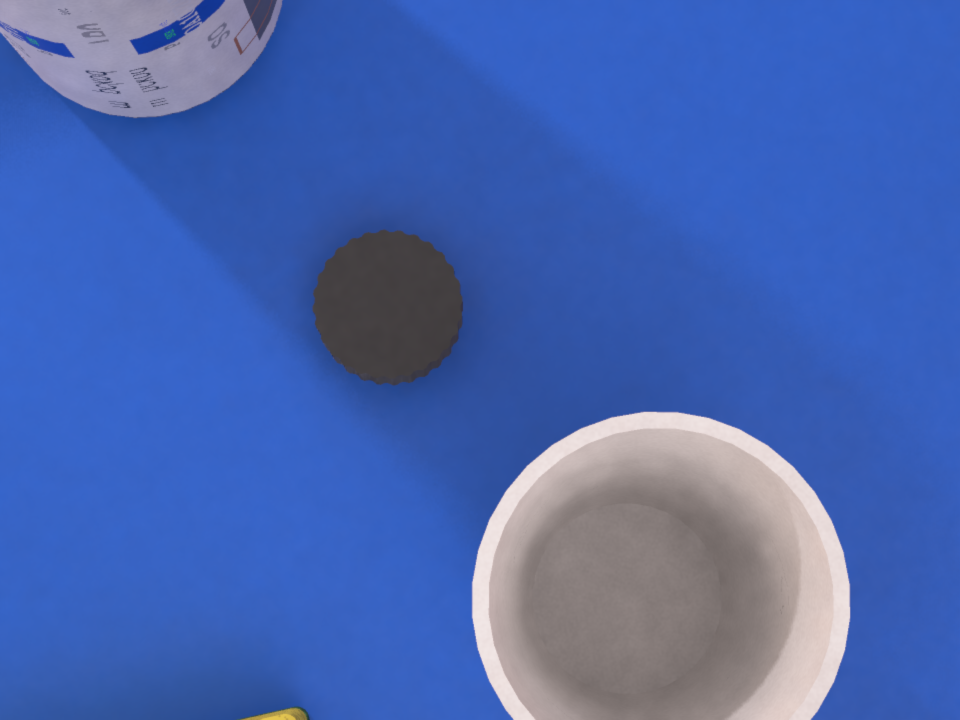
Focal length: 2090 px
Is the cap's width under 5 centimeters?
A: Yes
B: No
A
